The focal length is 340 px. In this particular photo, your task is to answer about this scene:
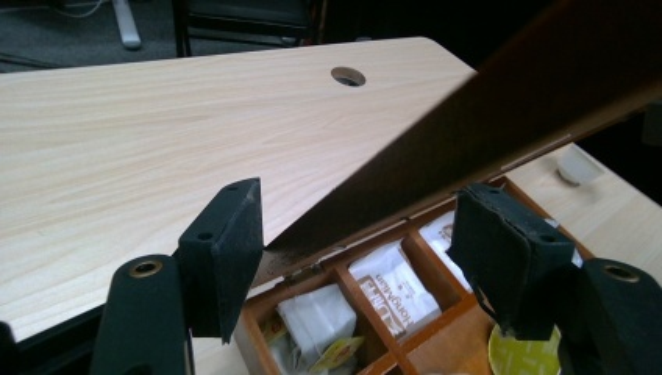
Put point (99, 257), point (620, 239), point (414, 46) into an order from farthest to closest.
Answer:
point (414, 46) > point (620, 239) > point (99, 257)

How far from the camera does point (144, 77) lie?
0.367 m

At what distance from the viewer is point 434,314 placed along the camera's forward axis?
0.219 m

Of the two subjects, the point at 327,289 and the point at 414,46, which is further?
the point at 414,46

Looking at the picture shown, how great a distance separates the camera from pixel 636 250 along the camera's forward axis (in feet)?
1.192

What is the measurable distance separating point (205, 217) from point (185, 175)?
9.31 inches

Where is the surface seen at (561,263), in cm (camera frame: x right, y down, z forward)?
(4.7, 1.5, 6.9)

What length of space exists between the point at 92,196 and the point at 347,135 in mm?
245

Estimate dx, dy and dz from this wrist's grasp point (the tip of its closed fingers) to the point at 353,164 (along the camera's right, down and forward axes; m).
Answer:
(0.014, -0.031, 0.239)

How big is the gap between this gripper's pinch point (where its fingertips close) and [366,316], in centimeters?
10.4

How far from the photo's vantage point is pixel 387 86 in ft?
1.559

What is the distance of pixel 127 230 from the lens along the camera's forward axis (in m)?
0.248

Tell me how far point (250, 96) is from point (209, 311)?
0.349 meters

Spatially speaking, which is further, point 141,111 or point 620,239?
point 620,239

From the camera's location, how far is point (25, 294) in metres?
0.206

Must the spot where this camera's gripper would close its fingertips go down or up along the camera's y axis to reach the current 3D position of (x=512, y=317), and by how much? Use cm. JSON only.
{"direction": "down", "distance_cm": 2.1}

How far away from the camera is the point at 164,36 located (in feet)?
5.147

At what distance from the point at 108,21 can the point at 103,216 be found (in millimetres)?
1726

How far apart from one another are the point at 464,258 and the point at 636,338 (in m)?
0.045

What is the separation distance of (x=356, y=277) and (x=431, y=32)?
41.18 inches

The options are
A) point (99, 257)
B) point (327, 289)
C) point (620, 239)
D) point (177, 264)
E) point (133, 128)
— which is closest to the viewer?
point (177, 264)

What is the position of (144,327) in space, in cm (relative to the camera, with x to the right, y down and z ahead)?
(-2.9, 2.2, 5.2)

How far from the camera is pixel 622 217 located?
15.63 inches

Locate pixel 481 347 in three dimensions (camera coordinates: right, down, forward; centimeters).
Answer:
(10.9, 11.6, 24.4)

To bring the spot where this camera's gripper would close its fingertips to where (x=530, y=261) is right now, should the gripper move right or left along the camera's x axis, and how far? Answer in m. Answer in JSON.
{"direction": "right", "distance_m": 0.031}

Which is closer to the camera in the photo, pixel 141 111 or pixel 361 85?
pixel 141 111

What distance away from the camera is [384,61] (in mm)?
523
